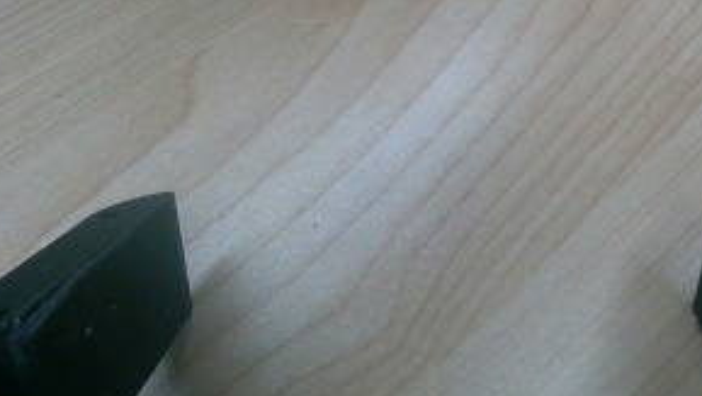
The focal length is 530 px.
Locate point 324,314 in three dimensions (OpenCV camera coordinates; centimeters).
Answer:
(-0.6, 2.8, 12.7)

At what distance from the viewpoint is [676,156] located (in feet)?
0.453

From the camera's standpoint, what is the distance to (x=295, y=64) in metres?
0.160

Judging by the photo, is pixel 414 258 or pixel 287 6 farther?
pixel 287 6

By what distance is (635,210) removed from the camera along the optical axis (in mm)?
132

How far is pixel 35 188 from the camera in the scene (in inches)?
5.84

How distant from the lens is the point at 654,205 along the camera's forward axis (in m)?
0.132

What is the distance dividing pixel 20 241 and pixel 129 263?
0.268 ft

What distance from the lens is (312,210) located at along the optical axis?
0.139 m

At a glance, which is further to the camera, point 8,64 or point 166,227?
point 8,64

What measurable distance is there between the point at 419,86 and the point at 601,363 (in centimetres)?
8.9

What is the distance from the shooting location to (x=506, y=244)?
13.1cm

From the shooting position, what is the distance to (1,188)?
14.9 cm

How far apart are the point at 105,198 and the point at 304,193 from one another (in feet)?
0.174

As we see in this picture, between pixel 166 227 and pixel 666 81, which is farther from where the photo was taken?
pixel 666 81

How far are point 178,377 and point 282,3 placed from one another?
4.51 inches

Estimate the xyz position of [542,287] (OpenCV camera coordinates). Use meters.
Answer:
(0.047, 0.022, 0.126)

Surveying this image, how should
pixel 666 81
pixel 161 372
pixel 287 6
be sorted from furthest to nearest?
pixel 287 6
pixel 666 81
pixel 161 372

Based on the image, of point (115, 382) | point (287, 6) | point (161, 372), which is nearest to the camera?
point (115, 382)

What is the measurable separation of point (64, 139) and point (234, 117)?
0.156 ft

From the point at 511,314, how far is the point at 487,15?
9.4cm

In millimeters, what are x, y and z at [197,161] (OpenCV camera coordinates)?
(-41, -10, 148)

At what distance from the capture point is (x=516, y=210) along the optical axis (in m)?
0.135
